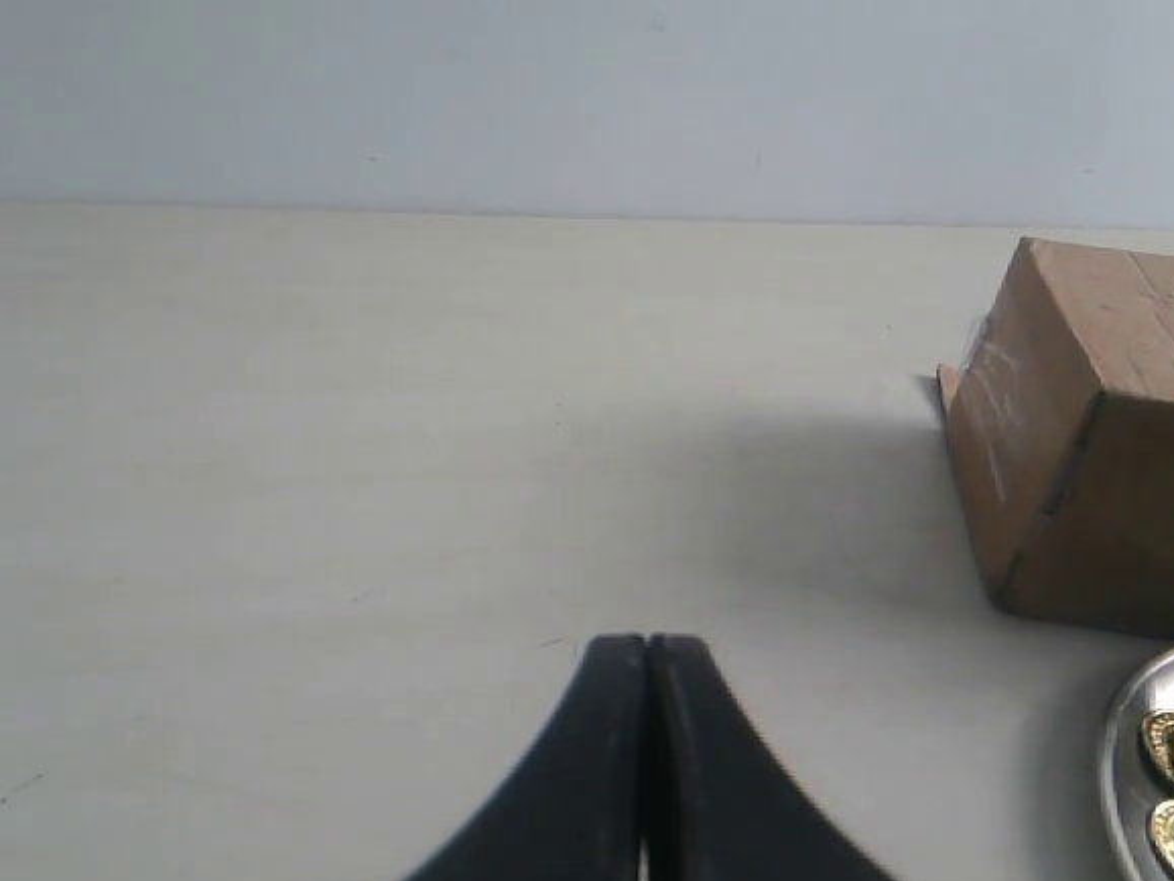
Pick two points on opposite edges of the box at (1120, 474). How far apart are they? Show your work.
Real span ≈ 16.0 cm
Edges: (1120, 250), (1120, 628)
Apparent span = 628 - 250 = 378 px
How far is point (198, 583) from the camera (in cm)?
36.3
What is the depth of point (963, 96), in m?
0.674
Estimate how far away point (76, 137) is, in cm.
59.1
